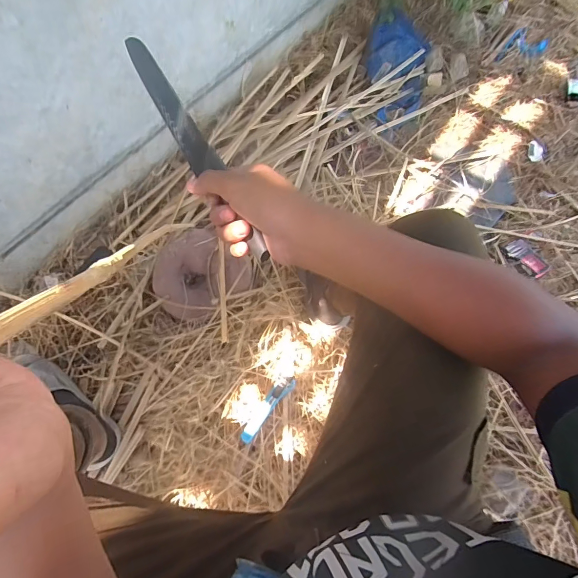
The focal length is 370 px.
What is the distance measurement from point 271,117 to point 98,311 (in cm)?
69.1

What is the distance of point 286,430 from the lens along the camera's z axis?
71.2 centimetres

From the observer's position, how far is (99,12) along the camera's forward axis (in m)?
0.677

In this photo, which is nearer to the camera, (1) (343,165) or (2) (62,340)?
(2) (62,340)

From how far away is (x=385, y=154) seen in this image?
1018mm

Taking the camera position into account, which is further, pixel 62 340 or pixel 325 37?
pixel 325 37

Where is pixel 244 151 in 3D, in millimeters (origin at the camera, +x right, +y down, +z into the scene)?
(-121, -379, 1024)

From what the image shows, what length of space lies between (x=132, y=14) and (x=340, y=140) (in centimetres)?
56.5

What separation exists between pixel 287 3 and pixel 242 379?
1.025m

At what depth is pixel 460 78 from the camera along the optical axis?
112.4 cm

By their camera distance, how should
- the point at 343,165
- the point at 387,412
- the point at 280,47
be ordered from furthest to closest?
the point at 280,47, the point at 343,165, the point at 387,412

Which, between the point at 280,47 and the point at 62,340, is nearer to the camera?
the point at 62,340

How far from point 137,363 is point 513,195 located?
998 mm

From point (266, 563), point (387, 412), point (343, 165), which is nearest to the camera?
point (266, 563)

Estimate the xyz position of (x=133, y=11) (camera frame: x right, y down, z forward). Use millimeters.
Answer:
(-300, -533, 716)

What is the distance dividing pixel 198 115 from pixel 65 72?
369 mm

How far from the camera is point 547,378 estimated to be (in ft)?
0.929

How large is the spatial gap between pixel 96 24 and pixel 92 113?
0.164 m

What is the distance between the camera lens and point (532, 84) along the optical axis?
108.1 cm

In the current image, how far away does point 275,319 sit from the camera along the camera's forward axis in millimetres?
784

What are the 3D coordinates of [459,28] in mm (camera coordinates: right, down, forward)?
(538, -821, 1174)

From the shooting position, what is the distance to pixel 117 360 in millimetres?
782

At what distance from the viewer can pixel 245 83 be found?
1085 mm
